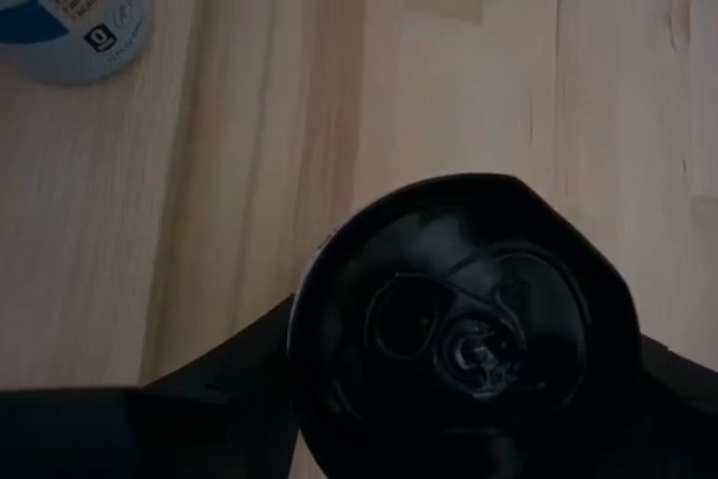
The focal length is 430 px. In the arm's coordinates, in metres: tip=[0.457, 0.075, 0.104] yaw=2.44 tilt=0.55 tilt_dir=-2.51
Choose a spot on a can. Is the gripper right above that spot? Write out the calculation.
Can: at (69, 40)
Spot straight below the gripper: (438, 318)
Offset right in the picture ≈ -0.114 m
Offset up in the picture ≈ 0.090 m
Picture right, in the arm's axes = (cos(yaw), sin(yaw)) = (cos(2.44), sin(2.44)) = (-0.764, 0.645)
Picture up, in the arm's axes = (-sin(yaw), cos(yaw)) = (-0.645, -0.764)
Move = offset right × picture right + offset up × picture up = -0.114 × (-0.764, 0.645) + 0.090 × (-0.645, -0.764) = (0.029, -0.142) m
New position = tip + move = (0.457, 0.075) + (0.029, -0.142) = (0.486, -0.067) m
Distance to move = √(0.029² + (-0.142)²) = 0.145 m
Lined up (within 0.02 m)? 0.145 ≥ 0.02, so no
